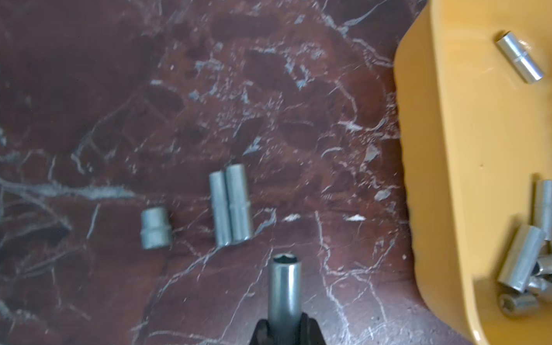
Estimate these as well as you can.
(1) Check which of the lone socket at x=519, y=57 and the long socket at x=285, y=288 is farther from the camera.
Solution: The lone socket.
(2) The bare table at x=35, y=82 is how far from the camera?
Solution: About 18.6 cm.
(3) How much distance separates the camera from the box at x=438, y=175?
Solution: About 14.7 cm.
(4) The point at x=2, y=145 closer than 30 cm to the lens? Reply YES or NO.
Solution: YES.
(5) how far the short socket at x=155, y=227 from the lone socket at x=519, y=57
Solution: About 31.1 cm.
